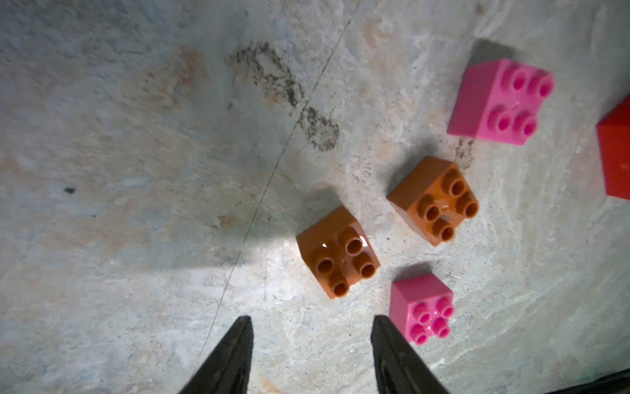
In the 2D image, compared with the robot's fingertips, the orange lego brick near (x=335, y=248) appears higher.
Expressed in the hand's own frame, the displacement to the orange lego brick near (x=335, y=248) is 0.012 m to the right, 0.018 m up and 0.026 m forward.
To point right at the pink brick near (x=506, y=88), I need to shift 0.087 m to the right and 0.086 m up.
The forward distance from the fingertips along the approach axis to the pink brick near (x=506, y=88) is 0.046 m.
